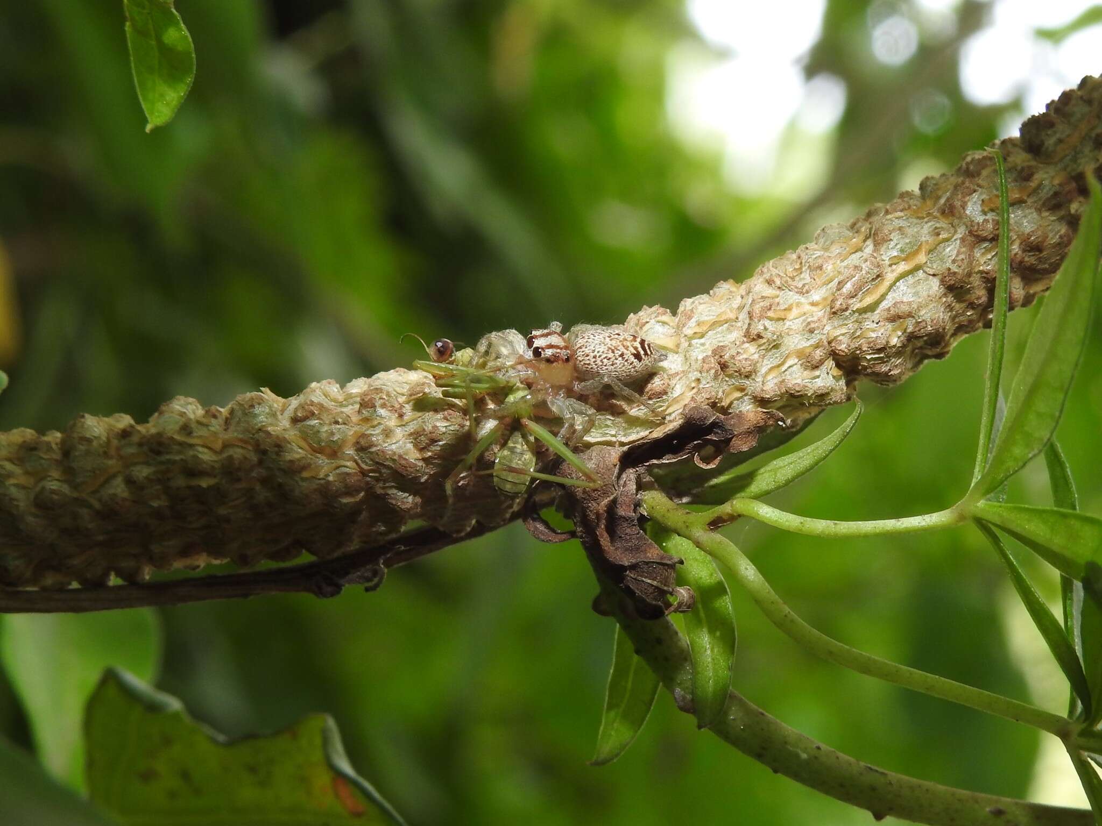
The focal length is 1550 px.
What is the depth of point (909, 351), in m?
0.107
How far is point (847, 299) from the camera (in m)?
0.106
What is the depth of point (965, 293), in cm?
10.7
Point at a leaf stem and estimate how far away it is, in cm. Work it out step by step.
Pixel: (834, 647)
Edge pixels: (643, 498), (1066, 736)
Size in the image = sqrt((1066 - 643)^2 + (736 - 498)^2) = 485 px
Actual size: about 3.1 cm
Depth = focal length * actual size / size in the image = 1550 * 3.1 / 485 = 9.9 cm
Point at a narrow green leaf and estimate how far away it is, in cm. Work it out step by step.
Pixel: (995, 320)
Edge pixels: (975, 479), (1002, 155)
Size in the image = sqrt((1002 - 975)^2 + (479 - 155)^2) = 325 px
Actual size: about 2.0 cm
Depth = focal length * actual size / size in the image = 1550 * 2.0 / 325 = 9.5 cm
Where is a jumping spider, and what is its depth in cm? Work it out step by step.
Pixel: (537, 393)
Edge pixels: (468, 415), (662, 354)
Size in the image = sqrt((662 - 468)^2 + (415 - 354)^2) = 203 px
Actual size: about 1.5 cm
Depth = focal length * actual size / size in the image = 1550 * 1.5 / 203 = 11.5 cm
